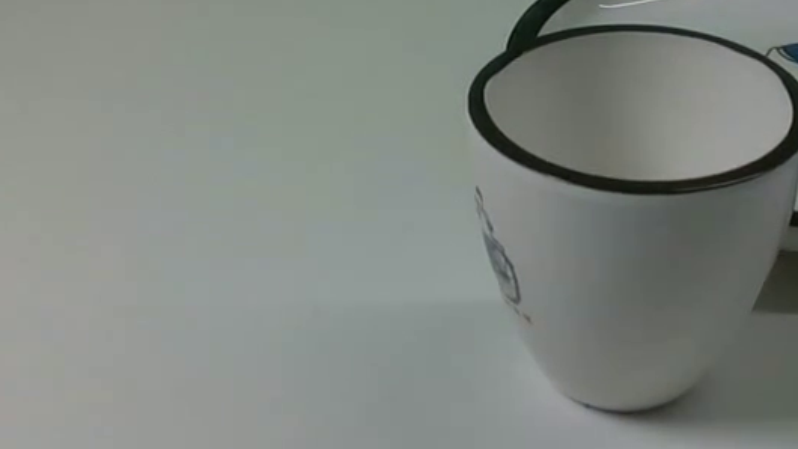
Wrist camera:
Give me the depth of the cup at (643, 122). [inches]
Looks like 13.4 inches.
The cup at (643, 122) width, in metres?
Best guess: 0.069 metres.
